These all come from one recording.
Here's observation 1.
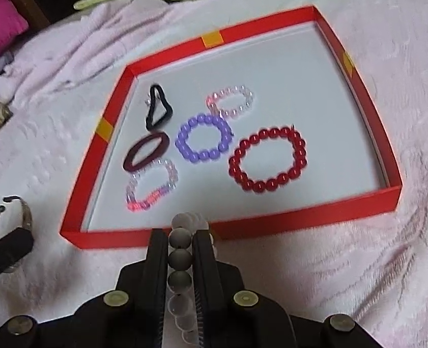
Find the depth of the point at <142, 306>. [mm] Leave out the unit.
78

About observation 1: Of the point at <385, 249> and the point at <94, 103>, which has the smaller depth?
point at <385, 249>

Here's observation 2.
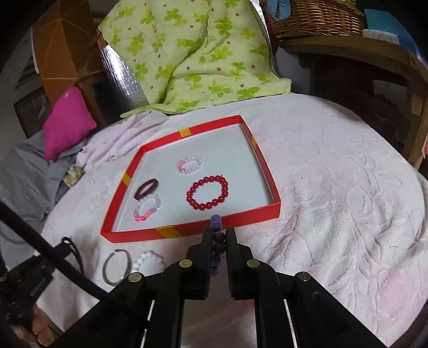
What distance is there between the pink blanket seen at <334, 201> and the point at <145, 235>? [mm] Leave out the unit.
264

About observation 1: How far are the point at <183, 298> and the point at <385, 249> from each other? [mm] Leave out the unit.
138

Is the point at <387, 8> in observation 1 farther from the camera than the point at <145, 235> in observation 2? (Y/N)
Y

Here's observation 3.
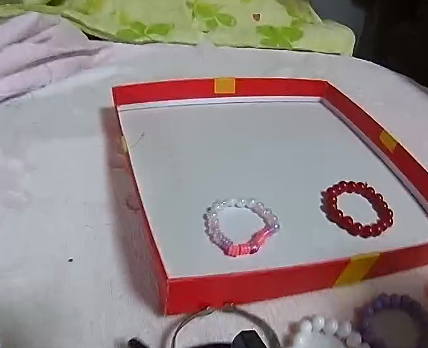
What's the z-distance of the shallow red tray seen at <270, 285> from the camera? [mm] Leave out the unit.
213

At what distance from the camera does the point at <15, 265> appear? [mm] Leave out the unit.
223

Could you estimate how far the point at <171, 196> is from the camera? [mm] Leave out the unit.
288

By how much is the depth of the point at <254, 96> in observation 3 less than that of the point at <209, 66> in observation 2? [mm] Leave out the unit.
186

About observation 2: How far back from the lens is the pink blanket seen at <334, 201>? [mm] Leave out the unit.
183

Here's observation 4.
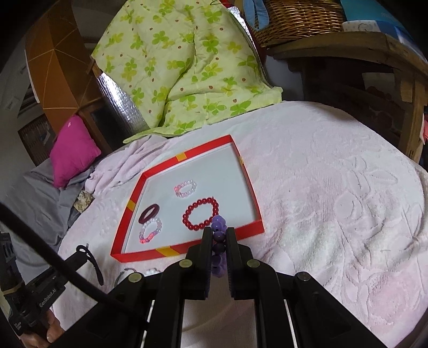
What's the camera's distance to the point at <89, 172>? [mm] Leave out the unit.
671

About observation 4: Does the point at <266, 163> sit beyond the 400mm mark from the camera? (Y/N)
N

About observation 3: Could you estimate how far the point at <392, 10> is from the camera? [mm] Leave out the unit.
1064

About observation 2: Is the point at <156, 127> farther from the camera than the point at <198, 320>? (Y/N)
Y

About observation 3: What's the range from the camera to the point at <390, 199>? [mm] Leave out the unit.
326

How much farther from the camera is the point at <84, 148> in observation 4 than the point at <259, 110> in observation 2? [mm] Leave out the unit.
222

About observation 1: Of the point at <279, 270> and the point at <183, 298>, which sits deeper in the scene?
point at <279, 270>

